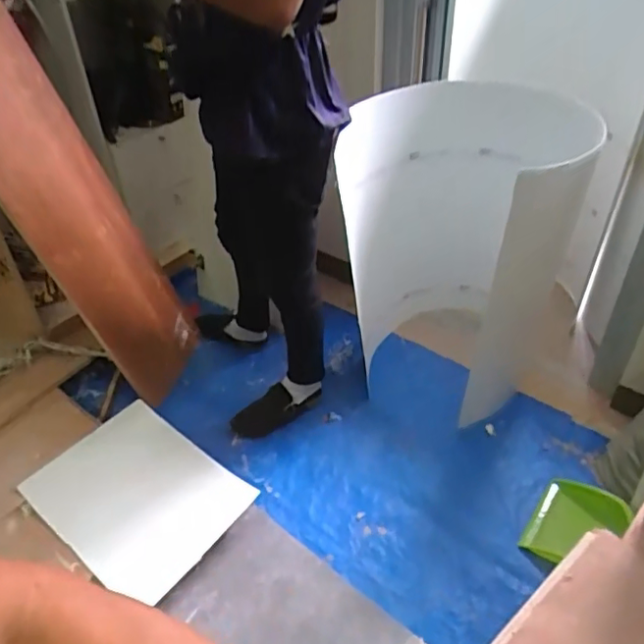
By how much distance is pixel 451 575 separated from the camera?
54.83 inches

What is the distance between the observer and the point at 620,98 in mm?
1550

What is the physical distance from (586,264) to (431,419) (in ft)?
2.32

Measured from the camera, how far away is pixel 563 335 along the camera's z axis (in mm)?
1968

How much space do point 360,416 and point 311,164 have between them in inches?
33.38

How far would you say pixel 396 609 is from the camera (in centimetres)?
133.4

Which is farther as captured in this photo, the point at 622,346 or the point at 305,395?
the point at 305,395

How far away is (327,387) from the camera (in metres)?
1.77

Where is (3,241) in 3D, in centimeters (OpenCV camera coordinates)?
(-104.4, -26.5, 193.3)

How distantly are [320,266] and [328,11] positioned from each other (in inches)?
54.03

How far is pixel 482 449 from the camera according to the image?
1.64 meters

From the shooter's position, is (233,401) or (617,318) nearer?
(617,318)

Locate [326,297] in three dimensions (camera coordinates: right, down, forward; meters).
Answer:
(0.016, -0.085, 2.085)

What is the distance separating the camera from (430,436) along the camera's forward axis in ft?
5.59

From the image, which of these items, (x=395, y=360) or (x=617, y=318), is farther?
(x=395, y=360)

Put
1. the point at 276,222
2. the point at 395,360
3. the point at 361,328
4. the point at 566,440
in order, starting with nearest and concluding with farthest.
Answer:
the point at 276,222
the point at 566,440
the point at 395,360
the point at 361,328

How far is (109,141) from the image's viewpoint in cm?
203.7

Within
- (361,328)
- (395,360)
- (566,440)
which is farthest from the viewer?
(361,328)

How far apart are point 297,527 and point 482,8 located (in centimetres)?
136.8

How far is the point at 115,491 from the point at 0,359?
683mm

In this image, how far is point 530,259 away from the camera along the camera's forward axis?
1.44 meters

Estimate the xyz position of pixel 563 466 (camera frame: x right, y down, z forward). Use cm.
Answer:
(62.5, 37.4, 152.4)

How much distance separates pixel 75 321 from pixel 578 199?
1531 millimetres
